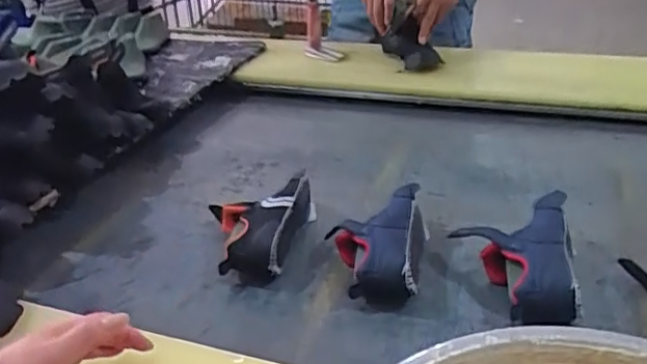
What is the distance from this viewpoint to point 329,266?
2.534ft

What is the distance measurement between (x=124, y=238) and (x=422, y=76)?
657 mm

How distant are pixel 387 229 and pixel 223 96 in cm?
65.7

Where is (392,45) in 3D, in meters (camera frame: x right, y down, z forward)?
(0.147, -0.295, 1.321)

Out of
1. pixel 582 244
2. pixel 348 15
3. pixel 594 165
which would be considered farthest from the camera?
pixel 348 15

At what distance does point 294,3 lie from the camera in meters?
2.54

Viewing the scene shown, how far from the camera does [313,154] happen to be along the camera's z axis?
1094 millimetres

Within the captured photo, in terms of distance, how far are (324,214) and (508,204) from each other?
265mm

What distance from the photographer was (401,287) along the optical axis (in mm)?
686

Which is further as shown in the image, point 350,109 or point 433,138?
point 350,109

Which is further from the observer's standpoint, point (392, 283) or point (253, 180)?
point (253, 180)

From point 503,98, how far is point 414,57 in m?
0.20

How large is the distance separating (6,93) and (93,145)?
0.477 feet

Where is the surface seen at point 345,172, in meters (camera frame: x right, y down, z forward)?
(0.036, -0.016, 1.028)

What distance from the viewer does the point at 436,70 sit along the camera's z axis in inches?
47.89

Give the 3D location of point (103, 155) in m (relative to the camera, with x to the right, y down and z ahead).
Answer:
(-0.337, -0.041, 0.934)

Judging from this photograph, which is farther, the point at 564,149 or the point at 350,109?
the point at 350,109

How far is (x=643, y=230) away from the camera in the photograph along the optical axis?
0.80 meters

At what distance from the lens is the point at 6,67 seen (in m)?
0.80

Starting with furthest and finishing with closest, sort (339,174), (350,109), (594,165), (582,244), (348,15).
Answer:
1. (348,15)
2. (350,109)
3. (339,174)
4. (594,165)
5. (582,244)

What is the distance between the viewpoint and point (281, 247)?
0.74m

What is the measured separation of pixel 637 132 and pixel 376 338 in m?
0.64

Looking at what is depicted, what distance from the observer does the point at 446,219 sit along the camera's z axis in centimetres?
83.6
